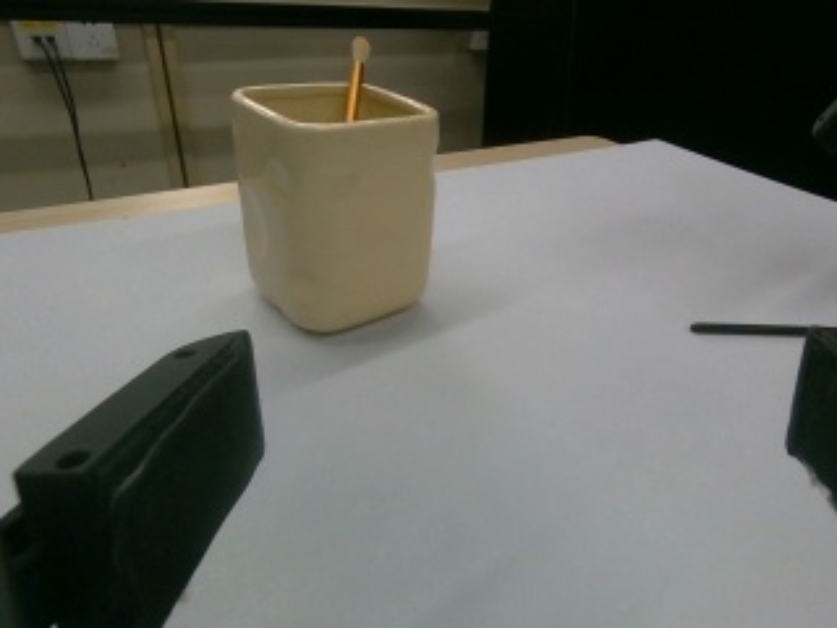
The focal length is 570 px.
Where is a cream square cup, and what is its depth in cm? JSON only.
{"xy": [336, 176], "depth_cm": 24.8}
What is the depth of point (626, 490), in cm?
22.8
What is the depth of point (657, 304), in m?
0.360
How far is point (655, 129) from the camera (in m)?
1.308
